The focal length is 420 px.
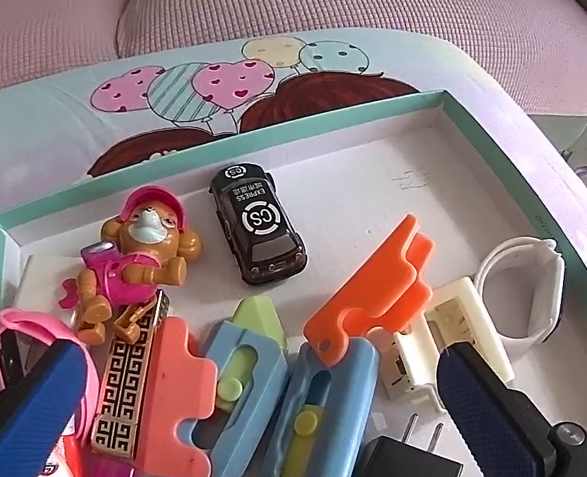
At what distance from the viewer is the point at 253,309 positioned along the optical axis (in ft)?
0.60

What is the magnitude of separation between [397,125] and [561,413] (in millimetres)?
195

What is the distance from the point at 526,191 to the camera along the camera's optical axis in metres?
0.21

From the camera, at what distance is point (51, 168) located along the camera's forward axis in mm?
249

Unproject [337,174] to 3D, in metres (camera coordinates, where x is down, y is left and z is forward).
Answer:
(-0.037, -0.026, 0.245)

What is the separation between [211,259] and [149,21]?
1.124 ft

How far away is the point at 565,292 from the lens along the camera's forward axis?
0.638ft

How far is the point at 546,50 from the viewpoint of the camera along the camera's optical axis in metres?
0.48

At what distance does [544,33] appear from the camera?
0.48 m

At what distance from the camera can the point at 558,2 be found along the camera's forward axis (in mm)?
505

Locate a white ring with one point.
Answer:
(529, 284)

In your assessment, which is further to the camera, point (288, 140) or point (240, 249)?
point (288, 140)

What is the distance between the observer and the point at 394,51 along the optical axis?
337 mm

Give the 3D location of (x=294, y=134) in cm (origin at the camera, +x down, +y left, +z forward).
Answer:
(-5.9, -0.1, 23.5)

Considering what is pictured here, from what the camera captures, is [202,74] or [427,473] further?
[202,74]

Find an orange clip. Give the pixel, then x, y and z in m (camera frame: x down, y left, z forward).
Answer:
(371, 295), at (0.023, -0.031, 0.166)

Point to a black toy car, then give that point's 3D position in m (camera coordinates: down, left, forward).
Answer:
(259, 222), at (-0.007, 0.015, 0.193)

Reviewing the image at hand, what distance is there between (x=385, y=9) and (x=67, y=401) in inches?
18.88

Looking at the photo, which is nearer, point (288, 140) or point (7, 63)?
point (288, 140)

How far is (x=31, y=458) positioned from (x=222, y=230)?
16.2cm

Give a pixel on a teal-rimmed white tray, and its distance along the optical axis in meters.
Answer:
[413, 164], 0.251 meters
